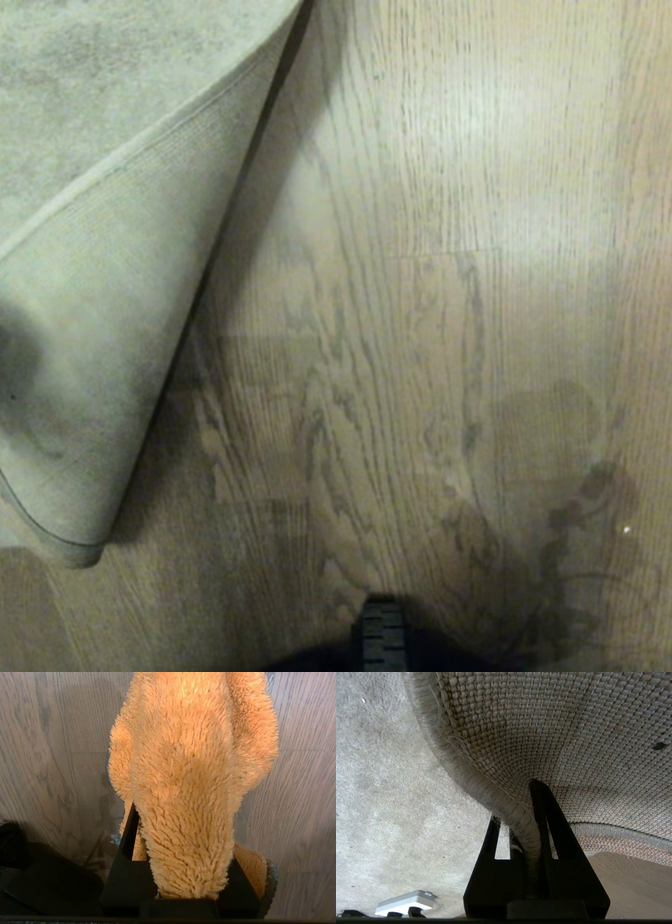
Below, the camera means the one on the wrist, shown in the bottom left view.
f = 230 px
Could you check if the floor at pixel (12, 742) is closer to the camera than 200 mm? No
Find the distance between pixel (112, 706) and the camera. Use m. 0.413
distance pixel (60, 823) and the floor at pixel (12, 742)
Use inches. 7.8
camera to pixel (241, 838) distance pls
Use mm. 545
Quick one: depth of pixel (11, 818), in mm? 498
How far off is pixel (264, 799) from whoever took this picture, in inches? 19.9
